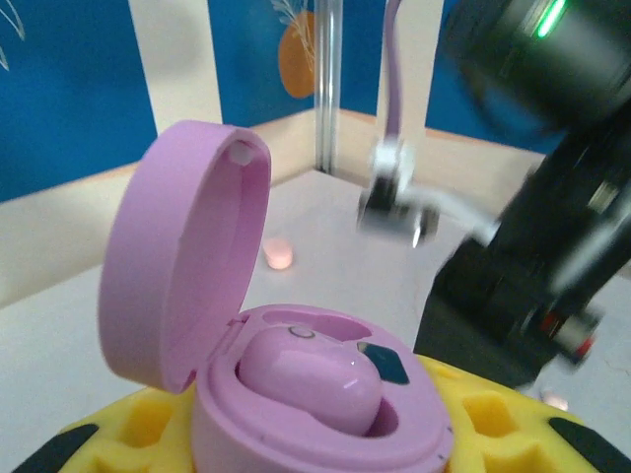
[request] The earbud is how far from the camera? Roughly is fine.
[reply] 52 mm
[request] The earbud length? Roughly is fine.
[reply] 20 mm
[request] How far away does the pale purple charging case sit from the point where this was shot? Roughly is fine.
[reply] 42 mm
